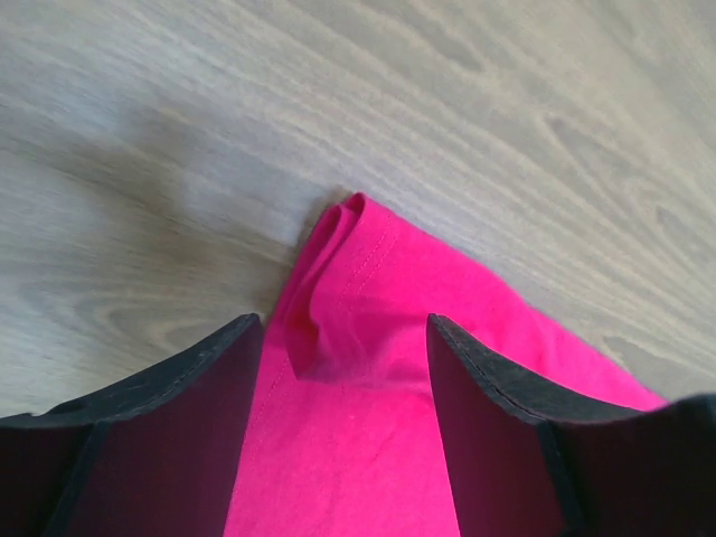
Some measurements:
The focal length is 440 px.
Input: Distance of the cloth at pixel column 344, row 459 from the gripper fingertips in centimeters? Reply in plain English.
Output: About 10.4 cm from the cloth.
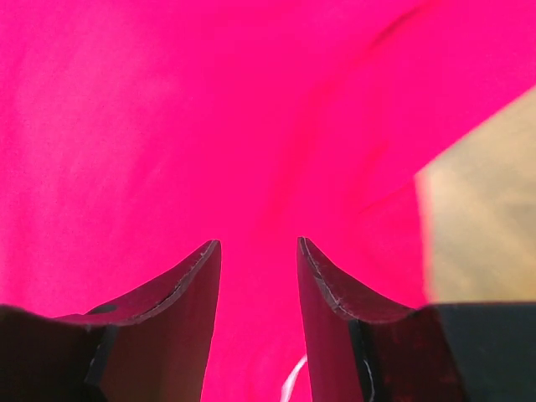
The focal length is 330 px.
Input: Distance of the cloth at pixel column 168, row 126 from the gripper fingertips in centimeters? Reply in plain English.
Output: About 13.5 cm from the cloth.
